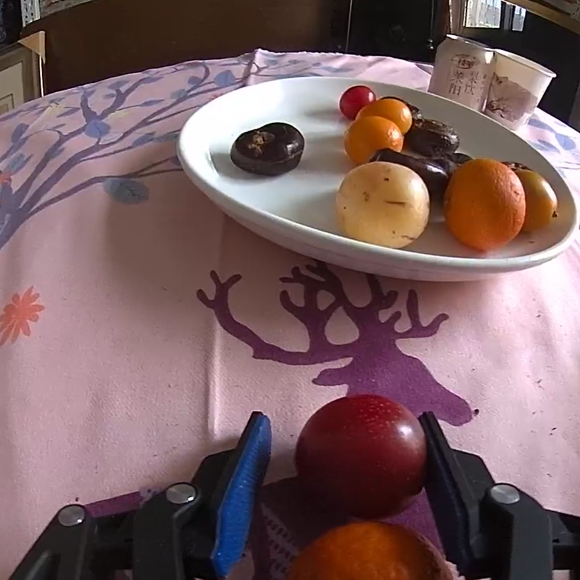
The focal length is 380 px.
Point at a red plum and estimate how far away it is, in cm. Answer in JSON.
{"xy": [360, 455], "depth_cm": 9.6}
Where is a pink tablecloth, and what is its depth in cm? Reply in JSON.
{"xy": [100, 294], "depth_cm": 15.3}
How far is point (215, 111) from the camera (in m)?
0.222
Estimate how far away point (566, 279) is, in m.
0.205
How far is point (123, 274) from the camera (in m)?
0.162
